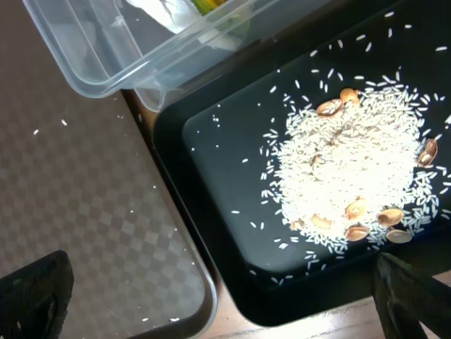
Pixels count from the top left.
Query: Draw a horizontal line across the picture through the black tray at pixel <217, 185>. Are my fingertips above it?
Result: no
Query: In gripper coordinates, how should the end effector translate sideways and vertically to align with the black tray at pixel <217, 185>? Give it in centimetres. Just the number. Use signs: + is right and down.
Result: (-0.2, 5.2)
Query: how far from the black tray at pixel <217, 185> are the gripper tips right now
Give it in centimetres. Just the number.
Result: 17.1
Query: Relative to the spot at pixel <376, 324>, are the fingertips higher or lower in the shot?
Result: higher
